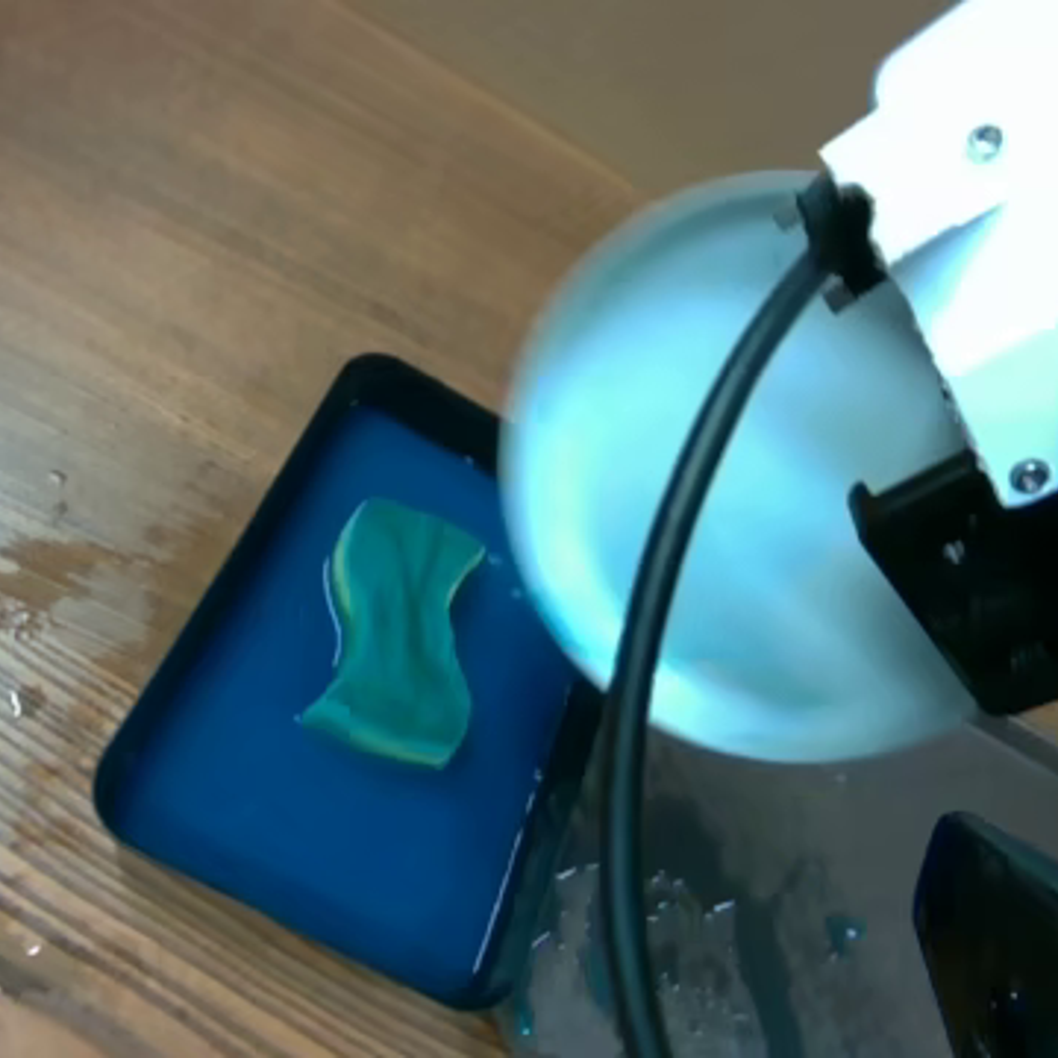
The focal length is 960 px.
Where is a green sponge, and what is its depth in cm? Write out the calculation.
Location: (395, 703)
Endpoints: (378, 754), (422, 514)
Size in the image = sqrt((422 - 378)^2 + (754 - 514)^2) = 244 px
Physical size: about 11.6 cm
Distance = focal length * physical size / size in the image = 960 * 11.6 / 244 = 45.6 cm
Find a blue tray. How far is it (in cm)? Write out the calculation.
Location: (389, 853)
Endpoints: (215, 580), (583, 764)
Size in the image = sqrt((583 - 215)^2 + (764 - 580)^2) = 411 px
Physical size: about 19.3 cm
Distance = focal length * physical size / size in the image = 960 * 19.3 / 411 = 45.1 cm
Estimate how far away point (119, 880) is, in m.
0.377
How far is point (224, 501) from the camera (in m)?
0.466
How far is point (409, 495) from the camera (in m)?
0.498
